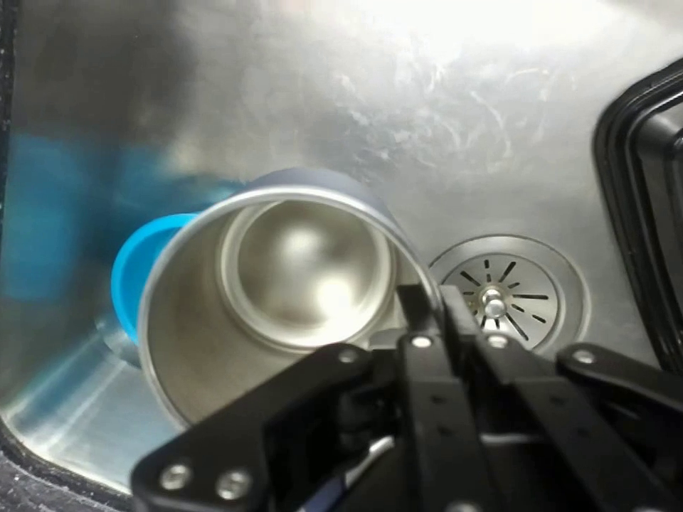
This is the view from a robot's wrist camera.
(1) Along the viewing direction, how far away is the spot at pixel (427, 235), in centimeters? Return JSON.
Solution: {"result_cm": 33.8}
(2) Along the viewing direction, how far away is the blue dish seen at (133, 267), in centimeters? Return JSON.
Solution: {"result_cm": 32.5}
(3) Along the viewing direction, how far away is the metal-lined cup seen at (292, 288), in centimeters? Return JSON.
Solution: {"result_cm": 22.8}
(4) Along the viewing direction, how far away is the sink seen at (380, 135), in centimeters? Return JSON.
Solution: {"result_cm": 31.6}
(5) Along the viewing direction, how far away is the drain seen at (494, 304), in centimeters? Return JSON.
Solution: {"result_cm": 35.1}
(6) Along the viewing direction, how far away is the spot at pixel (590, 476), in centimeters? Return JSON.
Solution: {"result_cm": 7.7}
